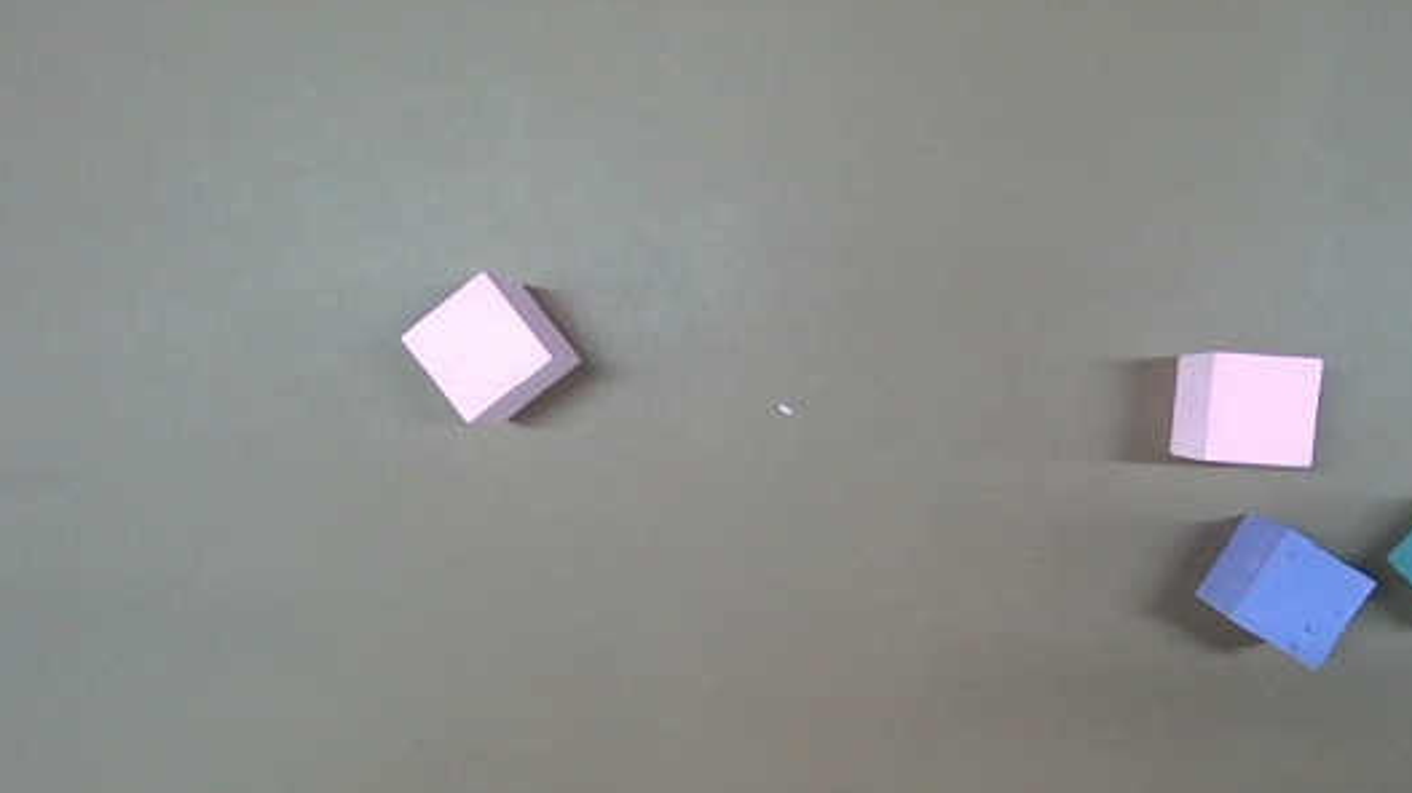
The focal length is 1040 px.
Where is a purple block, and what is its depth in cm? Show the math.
Position in the image: (1271, 582)
Edges: (1225, 551), (1342, 626)
Apparent span = √((1342 - 1225)² + (626 - 551)²) = 139 px
True span ≈ 7.7 cm
Distance = focal length · true span / apparent span = 1040 · 7.7 / 139 = 57.6 cm
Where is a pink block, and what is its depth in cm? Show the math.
Position in the image: (486, 344)
Edges: (451, 298), (530, 399)
Apparent span = √((530 - 451)² + (399 - 298)²) = 128 px
True span ≈ 6.9 cm
Distance = focal length · true span / apparent span = 1040 · 6.9 / 128 = 56.1 cm
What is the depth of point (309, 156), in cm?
61.3
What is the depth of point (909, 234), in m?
0.616
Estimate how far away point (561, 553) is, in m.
0.643
